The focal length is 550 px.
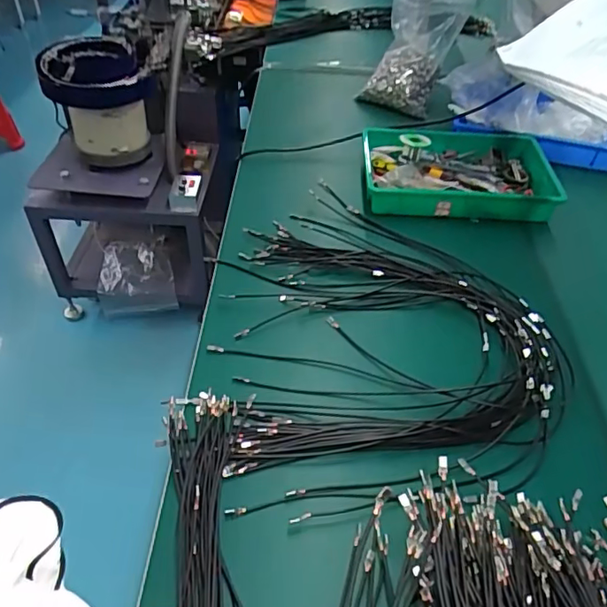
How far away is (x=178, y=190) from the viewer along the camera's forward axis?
1442 millimetres

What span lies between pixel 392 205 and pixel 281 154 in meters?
0.279

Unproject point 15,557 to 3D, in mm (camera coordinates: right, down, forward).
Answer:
(-156, 138, 298)

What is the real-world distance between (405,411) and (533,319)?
0.895 ft

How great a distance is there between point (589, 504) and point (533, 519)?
107 millimetres

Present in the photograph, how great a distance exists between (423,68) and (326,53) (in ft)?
1.364

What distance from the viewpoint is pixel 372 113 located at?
1265mm

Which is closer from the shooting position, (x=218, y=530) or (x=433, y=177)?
(x=218, y=530)

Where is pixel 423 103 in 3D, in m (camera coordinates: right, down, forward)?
(0.275, -0.459, 1.259)

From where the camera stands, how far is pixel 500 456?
2.216 feet

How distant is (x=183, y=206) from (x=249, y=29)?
1.642ft

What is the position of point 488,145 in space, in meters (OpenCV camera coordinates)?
(0.379, -0.323, 1.123)

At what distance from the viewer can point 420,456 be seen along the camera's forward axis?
26.52 inches

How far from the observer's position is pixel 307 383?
75.0cm

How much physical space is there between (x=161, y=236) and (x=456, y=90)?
3.383ft

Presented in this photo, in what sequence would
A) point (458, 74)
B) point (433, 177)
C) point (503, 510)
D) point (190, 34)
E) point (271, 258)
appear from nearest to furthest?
point (503, 510)
point (271, 258)
point (433, 177)
point (458, 74)
point (190, 34)

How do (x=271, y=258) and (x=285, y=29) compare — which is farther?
(x=285, y=29)

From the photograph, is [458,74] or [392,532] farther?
[458,74]

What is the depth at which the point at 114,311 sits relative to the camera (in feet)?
5.809

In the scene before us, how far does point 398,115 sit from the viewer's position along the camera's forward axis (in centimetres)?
126.3

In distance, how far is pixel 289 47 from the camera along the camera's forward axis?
4.971ft

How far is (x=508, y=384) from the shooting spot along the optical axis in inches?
28.29

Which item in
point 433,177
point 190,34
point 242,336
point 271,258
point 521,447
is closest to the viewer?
point 521,447
